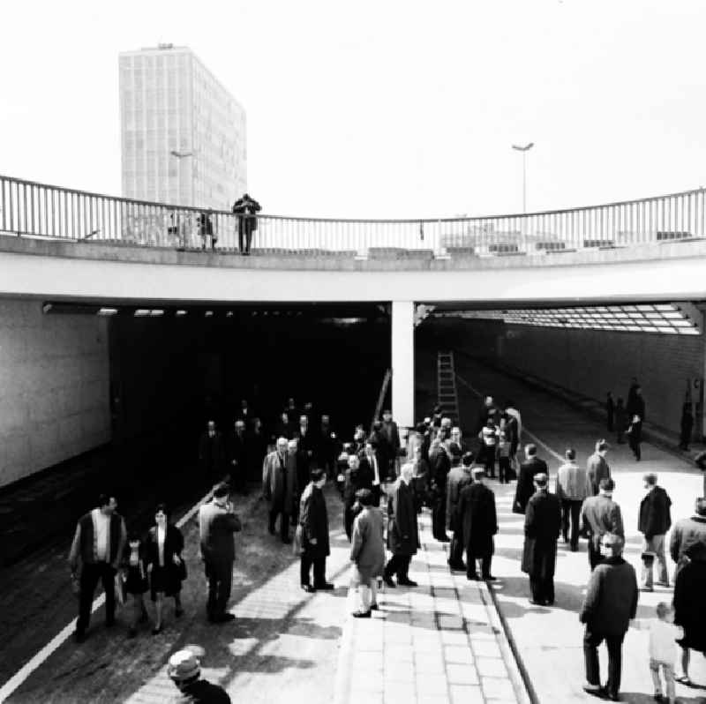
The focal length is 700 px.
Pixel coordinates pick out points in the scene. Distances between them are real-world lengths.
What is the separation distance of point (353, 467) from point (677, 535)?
170 inches

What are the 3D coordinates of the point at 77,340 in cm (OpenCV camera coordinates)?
(-721, -31, 1827)

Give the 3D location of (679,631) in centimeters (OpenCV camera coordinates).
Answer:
(284, 243, 606)

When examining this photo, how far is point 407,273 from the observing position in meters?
16.3

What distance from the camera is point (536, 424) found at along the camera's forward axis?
872 inches

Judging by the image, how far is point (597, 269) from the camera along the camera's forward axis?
1495cm

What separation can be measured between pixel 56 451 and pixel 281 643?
1190cm

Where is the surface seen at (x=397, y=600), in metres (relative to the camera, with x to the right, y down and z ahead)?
(0.50, 2.80, 7.87)

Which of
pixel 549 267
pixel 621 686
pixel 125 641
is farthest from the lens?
pixel 549 267

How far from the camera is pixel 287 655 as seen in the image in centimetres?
685

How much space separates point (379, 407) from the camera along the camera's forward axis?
56.1 ft

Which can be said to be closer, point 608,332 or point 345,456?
point 345,456

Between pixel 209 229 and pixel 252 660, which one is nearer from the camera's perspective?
pixel 252 660

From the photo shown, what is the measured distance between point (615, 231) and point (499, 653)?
11154mm

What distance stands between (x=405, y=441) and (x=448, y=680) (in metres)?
10.3

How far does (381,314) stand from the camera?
939 inches

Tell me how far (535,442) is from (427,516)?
8.18 meters

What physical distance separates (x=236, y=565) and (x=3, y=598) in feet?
9.48

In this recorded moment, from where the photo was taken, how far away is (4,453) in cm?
1467

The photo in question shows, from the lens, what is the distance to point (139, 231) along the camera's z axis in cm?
1527

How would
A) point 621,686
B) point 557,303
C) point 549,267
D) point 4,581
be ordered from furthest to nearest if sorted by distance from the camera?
1. point 557,303
2. point 549,267
3. point 4,581
4. point 621,686

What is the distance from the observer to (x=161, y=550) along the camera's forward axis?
293 inches

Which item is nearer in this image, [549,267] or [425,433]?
[425,433]
